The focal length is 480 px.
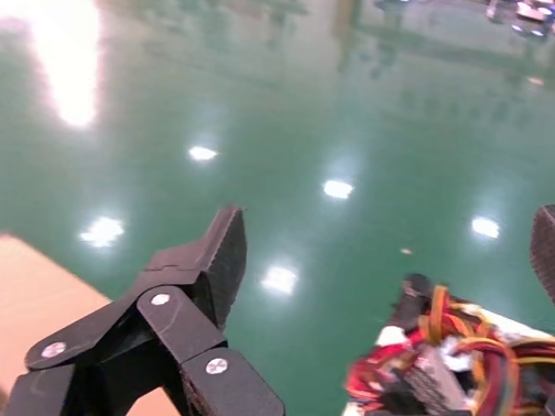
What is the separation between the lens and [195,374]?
0.283 ft

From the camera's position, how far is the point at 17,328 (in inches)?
17.98

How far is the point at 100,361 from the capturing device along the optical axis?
0.10m

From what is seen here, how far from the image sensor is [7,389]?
39.4 centimetres

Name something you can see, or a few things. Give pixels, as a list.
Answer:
- wires [447, 363]

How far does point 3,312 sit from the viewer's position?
1.550 ft

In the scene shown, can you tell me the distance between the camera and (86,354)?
96 mm
